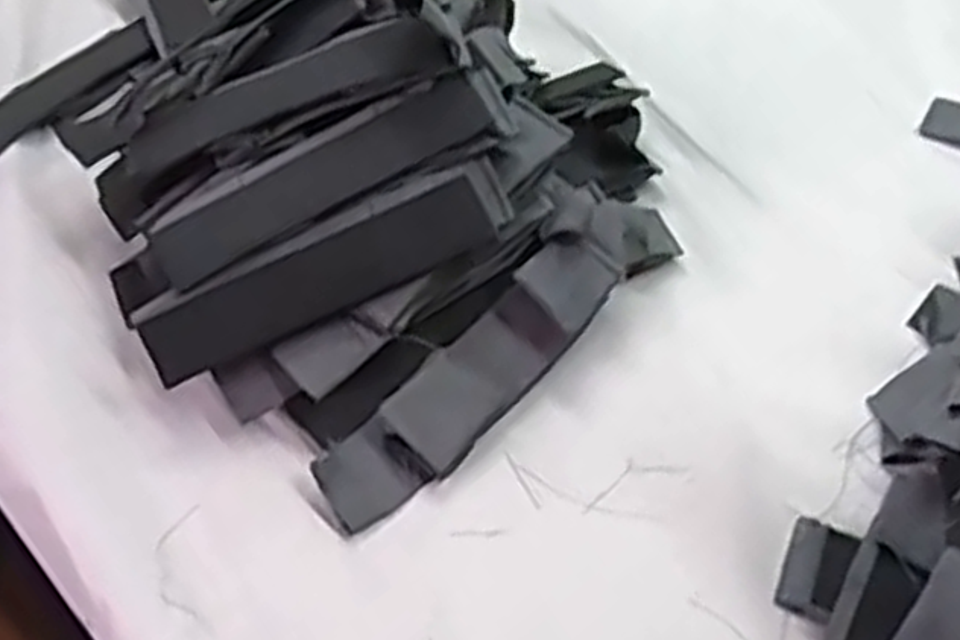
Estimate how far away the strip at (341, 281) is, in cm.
56.2
